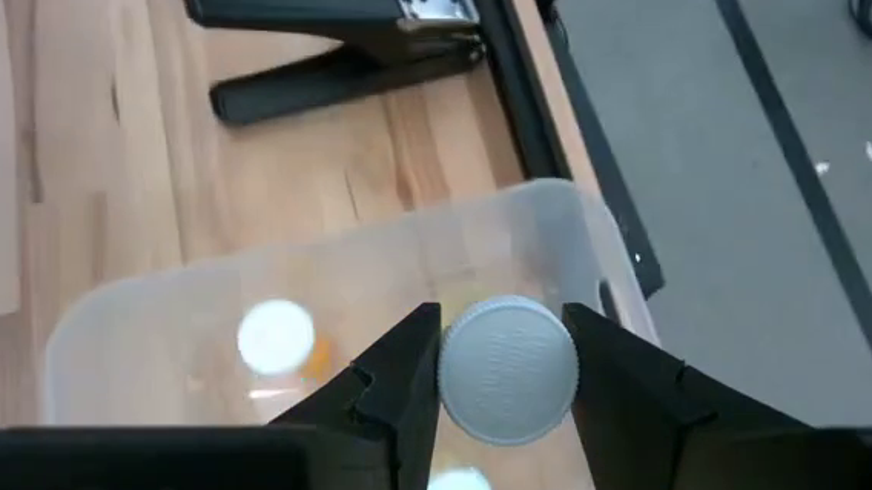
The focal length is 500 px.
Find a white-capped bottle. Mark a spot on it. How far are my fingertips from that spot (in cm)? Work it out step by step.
Where the fingertips would meet: at (510, 321), depth ≈ 10.9 cm
White-capped bottle: at (505, 372), depth ≈ 8.6 cm
Forward = object depth − fingertip depth = 8.6 − 10.9 = -2.3 cm
Right of the fingertips ≈ -0.3 cm
Down from the fingertips ≈ 0.5 cm
Straight-line distance = √(forward² + right² + down²) = √((-2.3)² + (-0.3)² + 0.5²) = 2.4 cm
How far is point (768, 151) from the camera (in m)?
1.27
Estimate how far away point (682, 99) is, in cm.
127.9
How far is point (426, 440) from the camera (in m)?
0.08
